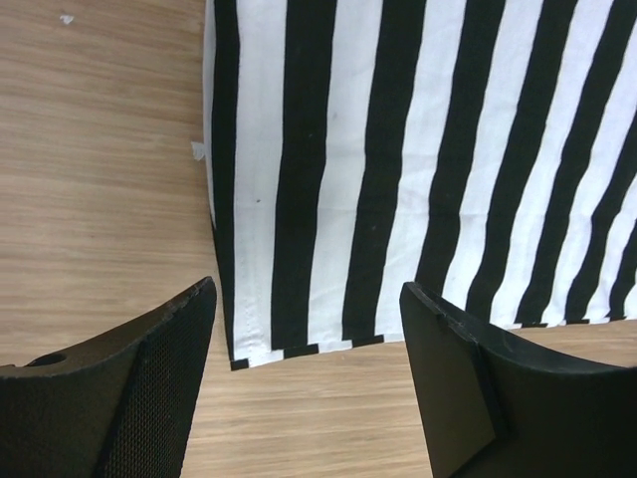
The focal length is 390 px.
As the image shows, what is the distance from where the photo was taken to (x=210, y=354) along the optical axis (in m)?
0.196

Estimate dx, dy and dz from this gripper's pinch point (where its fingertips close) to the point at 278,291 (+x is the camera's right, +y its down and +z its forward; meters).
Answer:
(-0.017, 0.006, 0.041)

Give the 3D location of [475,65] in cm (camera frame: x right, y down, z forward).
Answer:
(7.0, -7.9, 17.5)

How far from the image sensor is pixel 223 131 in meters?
0.157

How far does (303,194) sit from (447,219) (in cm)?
7.8

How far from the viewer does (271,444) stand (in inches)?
9.03

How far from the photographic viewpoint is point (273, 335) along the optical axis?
19.7 centimetres

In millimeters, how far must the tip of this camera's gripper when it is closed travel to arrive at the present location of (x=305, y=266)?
40

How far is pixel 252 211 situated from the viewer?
172mm

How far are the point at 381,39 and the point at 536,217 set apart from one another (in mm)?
131

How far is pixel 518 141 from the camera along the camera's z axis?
0.195 metres

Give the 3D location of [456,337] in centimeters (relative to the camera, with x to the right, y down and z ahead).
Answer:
(3.3, 2.3, 9.3)

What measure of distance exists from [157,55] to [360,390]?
0.201 metres

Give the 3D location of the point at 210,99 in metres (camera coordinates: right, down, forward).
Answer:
(-0.043, -0.056, 0.152)

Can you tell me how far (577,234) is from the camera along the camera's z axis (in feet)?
0.750

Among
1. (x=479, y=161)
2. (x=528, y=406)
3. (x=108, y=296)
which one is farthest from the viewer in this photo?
(x=479, y=161)

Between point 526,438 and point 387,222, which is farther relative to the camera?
point 387,222

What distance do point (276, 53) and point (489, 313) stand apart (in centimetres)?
18.5

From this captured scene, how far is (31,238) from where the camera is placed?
0.153 metres

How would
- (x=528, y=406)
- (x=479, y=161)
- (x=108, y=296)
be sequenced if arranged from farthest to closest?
(x=479, y=161), (x=108, y=296), (x=528, y=406)

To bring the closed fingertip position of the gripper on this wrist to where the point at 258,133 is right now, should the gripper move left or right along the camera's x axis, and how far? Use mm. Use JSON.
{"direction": "left", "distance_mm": 22}

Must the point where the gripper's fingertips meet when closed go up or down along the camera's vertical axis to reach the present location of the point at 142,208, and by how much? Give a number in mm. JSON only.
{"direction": "up", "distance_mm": 32}

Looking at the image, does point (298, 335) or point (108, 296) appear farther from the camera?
point (298, 335)

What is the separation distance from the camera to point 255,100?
15.6 cm

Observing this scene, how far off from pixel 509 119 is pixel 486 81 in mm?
24

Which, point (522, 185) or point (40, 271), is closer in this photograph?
point (40, 271)

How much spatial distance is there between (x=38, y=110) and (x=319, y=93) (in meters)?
0.105
